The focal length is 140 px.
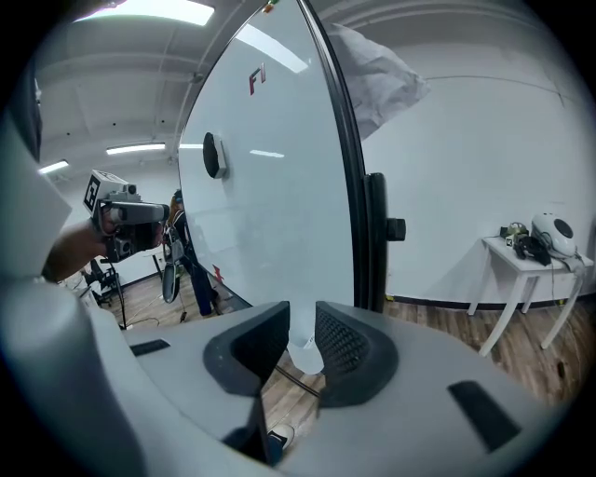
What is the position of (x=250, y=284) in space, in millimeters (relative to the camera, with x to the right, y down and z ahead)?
(-146, 142, 384)

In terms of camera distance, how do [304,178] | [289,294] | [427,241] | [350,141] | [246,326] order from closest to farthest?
[246,326] < [350,141] < [304,178] < [289,294] < [427,241]

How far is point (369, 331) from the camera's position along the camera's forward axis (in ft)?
0.198

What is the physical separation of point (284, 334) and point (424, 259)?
5.031 ft

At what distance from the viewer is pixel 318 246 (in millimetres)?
197

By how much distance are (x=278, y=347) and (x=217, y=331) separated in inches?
1.85

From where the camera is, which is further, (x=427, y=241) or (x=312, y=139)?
(x=427, y=241)

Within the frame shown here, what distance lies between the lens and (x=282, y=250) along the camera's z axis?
249 mm

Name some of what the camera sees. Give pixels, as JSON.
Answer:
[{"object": "cup", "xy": [304, 343]}]

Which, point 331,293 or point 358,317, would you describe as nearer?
point 358,317

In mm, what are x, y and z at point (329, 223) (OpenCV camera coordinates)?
(37, -16, 177)

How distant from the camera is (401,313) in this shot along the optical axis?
1.161 meters

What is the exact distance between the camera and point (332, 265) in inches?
7.45

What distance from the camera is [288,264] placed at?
0.819 feet

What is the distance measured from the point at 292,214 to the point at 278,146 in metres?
0.109

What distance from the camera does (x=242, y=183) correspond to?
280 millimetres

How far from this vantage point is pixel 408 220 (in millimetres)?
1063

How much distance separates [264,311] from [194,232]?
0.952 m
